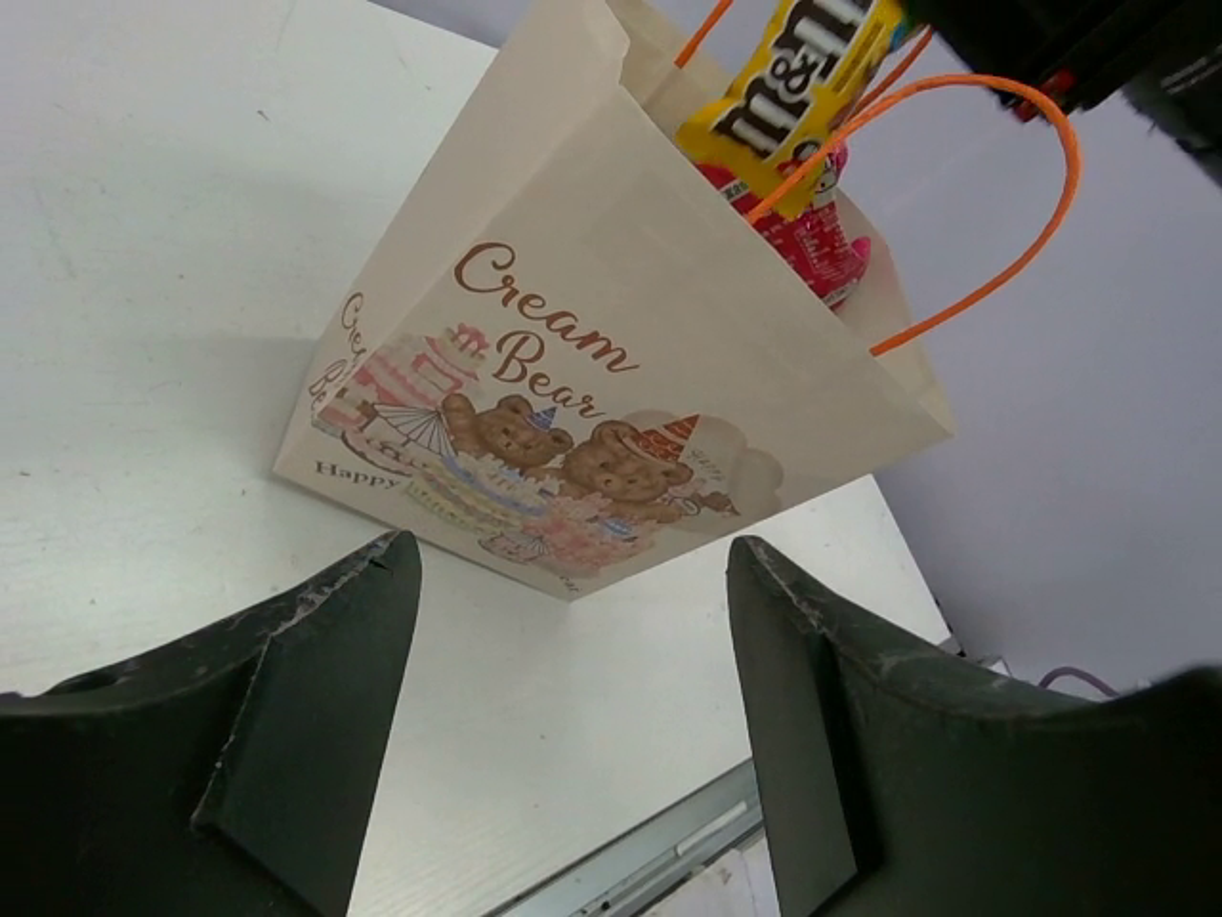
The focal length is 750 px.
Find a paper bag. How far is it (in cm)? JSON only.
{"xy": [575, 377], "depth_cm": 31.7}
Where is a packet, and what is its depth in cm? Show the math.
Location: (816, 58)
Edges: (756, 50), (843, 119)
Size in pixels = sqrt((843 - 756)**2 + (119 - 50)**2) = 111 px
Physical size ~ 4.3 cm
Depth = focal length * physical size / size in pixels = 750 * 4.3 / 111 = 29.1 cm
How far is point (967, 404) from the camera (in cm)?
81.7
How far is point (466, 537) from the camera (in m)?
0.439
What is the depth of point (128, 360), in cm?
38.8
